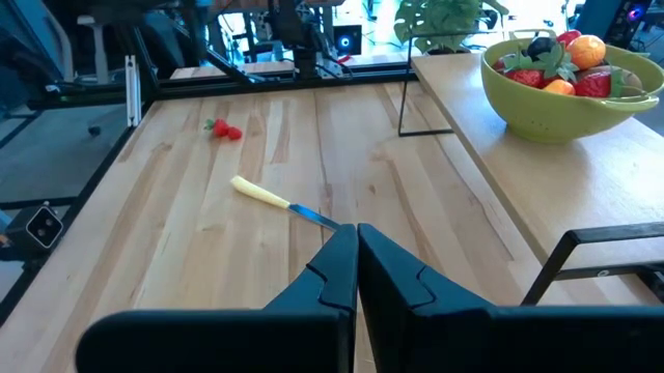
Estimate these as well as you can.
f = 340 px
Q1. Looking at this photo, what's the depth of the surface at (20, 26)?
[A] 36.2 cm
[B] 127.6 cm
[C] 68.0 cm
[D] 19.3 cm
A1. [C] 68.0 cm

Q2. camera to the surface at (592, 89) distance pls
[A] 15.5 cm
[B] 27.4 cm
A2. [B] 27.4 cm

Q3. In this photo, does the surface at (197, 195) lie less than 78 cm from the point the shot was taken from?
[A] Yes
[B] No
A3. [A] Yes

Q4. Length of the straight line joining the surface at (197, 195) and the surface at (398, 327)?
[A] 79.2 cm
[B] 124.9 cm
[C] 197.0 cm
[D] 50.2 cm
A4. [D] 50.2 cm

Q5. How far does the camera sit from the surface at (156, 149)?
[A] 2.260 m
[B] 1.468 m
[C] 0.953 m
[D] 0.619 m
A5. [D] 0.619 m

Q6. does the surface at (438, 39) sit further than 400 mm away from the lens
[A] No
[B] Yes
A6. [B] Yes

